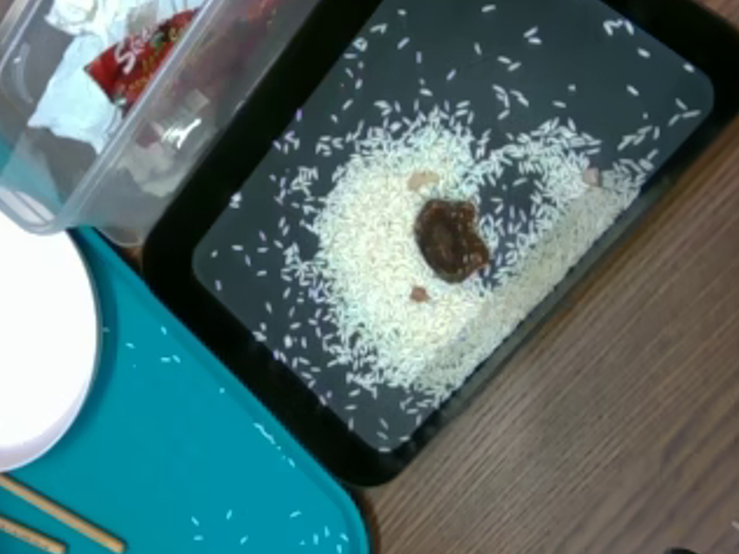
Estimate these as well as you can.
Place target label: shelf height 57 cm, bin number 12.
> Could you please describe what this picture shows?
A black tray holds scattered white rice-like grains with a dark brown, glossy lump on top, beside a clear container of wrappers and crumpled white material, a teal tray, a white round dish and wooden sticks.
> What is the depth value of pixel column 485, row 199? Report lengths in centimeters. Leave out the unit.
40.4
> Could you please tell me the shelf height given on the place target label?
57 cm
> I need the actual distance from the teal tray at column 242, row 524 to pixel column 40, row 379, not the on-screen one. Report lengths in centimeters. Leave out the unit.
16.4
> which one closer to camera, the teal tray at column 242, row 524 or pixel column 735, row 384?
pixel column 735, row 384
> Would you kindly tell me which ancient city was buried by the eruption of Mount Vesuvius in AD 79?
Pompeii was buried by the eruption, along with nearby towns such as Herculaneum.
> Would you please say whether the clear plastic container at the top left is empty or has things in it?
It has things in it.
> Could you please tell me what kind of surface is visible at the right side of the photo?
It is a brown surface with a wood-grain look.
